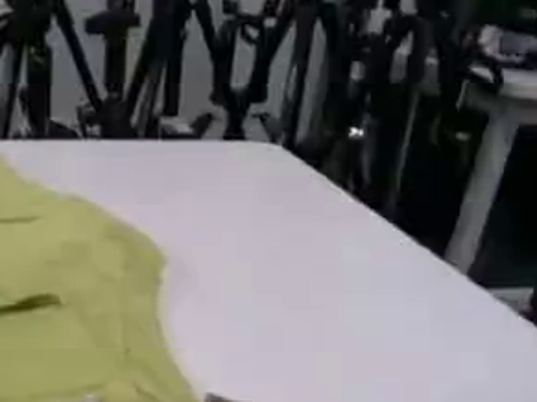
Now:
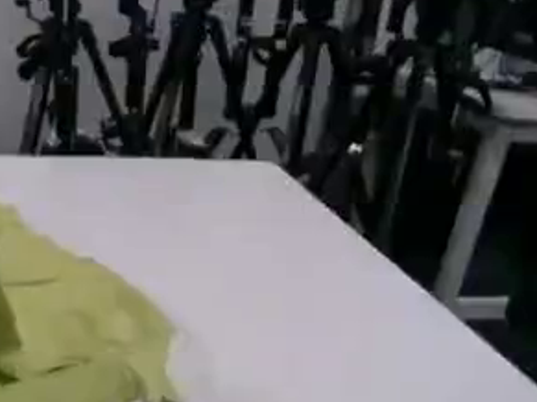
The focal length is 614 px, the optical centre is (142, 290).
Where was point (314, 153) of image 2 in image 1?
[309, 140]
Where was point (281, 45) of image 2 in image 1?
[271, 23]
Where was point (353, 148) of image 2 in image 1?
[353, 132]
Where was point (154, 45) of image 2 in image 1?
[134, 21]
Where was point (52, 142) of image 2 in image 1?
[25, 130]
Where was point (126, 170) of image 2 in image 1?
[111, 151]
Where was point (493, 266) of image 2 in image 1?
[497, 258]
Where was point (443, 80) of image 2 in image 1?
[446, 58]
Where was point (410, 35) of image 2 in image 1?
[409, 10]
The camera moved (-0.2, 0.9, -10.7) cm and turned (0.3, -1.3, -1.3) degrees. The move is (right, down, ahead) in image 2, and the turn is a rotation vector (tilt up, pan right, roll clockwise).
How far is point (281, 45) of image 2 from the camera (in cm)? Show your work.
Same point in image 1: (271, 23)
Lens distortion: small
With the camera's turn undone = (271, 23) rotated by (-0.3, 1.3, 1.3) degrees = (291, 29)
Disparity in y = 29 - 45 = -16 px
Pixels from centre = 29 - 290 = -261 px
Depth = (focal length * move down - pixels from centre * move ahead) / disparity = (614 * 0.9 - (-261) * (-10.7)) / (-16) = (552.6 - 2792.7) / (-16) = -2240.1 / (-16) = 140.0 cm
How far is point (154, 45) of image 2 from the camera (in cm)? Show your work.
Same point in image 1: (134, 21)
Lens distortion: small
With the camera's turn undone = (134, 21) rotated by (-0.3, 1.3, 1.3) degrees = (154, 25)
Disparity in y = 25 - 45 = -20 px
Pixels from centre = 25 - 290 = -265 px
Depth = (focal length * move down - pixels from centre * move ahead) / disparity = (614 * 0.9 - (-265) * (-10.7)) / (-20) = (552.6 - 2835.5) / (-20) = -2282.9 / (-20) = 114.1 cm
